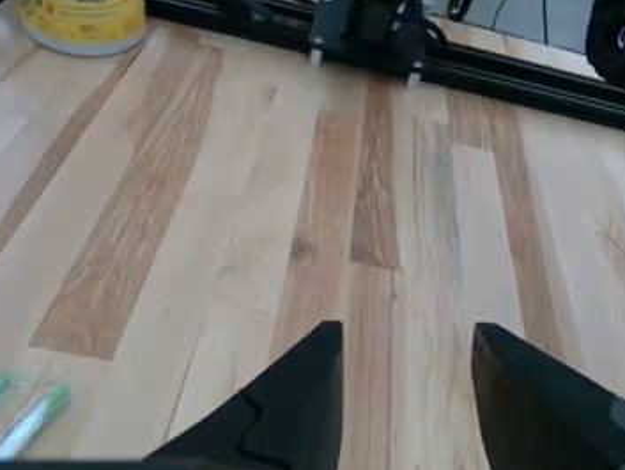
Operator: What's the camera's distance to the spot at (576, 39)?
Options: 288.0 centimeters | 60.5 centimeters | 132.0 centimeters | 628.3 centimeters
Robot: 288.0 centimeters
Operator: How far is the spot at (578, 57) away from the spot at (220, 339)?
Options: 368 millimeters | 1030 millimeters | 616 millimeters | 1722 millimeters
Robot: 616 millimeters
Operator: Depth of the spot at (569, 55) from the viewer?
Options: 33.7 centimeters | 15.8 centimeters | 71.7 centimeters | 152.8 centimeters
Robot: 71.7 centimeters
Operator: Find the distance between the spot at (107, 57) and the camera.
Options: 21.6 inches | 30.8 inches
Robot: 21.6 inches
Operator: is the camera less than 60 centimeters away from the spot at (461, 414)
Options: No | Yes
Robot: Yes
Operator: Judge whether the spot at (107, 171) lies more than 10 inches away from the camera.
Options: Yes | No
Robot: Yes
